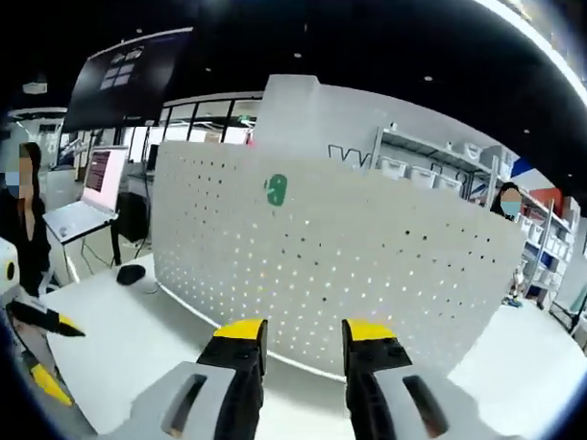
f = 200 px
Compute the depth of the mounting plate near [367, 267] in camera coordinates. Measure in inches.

9.7 in

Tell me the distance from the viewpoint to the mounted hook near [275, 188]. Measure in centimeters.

27.4 cm

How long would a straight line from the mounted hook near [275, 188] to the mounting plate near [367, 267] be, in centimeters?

16.2 cm

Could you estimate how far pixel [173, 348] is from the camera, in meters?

0.276 m

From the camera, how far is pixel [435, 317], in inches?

8.6 in

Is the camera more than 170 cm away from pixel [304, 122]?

yes

